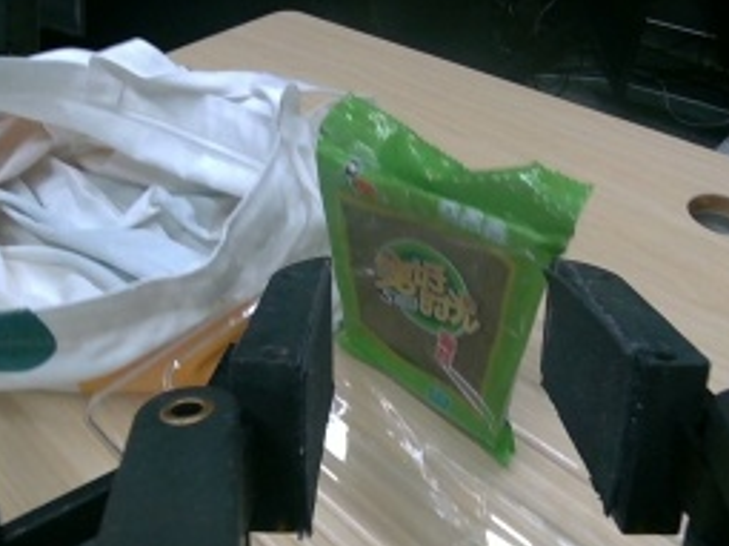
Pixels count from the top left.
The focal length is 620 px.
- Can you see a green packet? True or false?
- True.
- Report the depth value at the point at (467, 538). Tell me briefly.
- 0.274 m, roughly.
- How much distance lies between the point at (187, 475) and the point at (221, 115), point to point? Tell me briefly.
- roughly 0.369 m
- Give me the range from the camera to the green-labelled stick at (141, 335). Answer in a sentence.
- The camera can't see the green-labelled stick from here.
